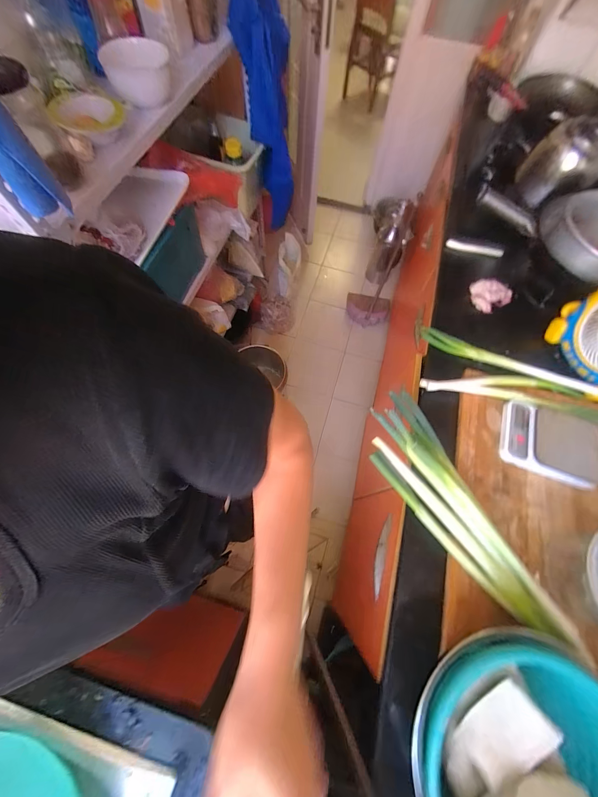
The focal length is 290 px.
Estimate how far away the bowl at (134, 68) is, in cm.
66.1
